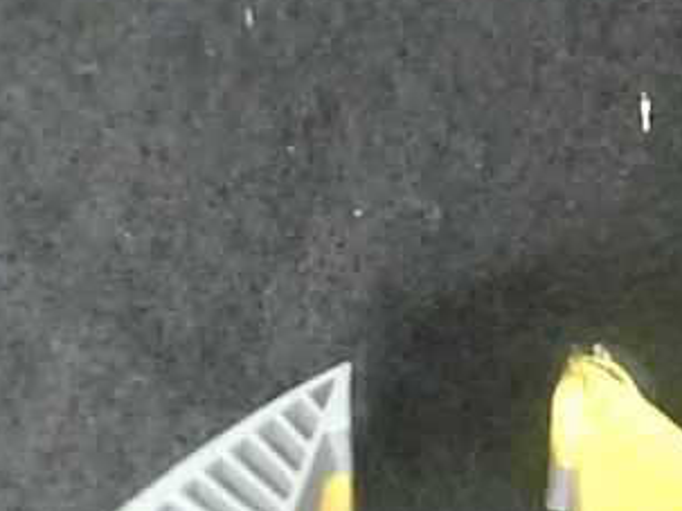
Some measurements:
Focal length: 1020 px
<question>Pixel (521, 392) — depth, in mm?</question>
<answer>Maybe 129 mm.</answer>
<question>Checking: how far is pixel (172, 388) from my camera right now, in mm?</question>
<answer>That's 132 mm.</answer>
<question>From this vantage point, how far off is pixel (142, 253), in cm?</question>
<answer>Looks like 12.8 cm.</answer>
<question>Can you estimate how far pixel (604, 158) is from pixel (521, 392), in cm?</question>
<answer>I'd say 3.1 cm.</answer>
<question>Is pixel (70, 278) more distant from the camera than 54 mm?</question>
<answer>Yes</answer>
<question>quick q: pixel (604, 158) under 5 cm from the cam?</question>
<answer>No</answer>
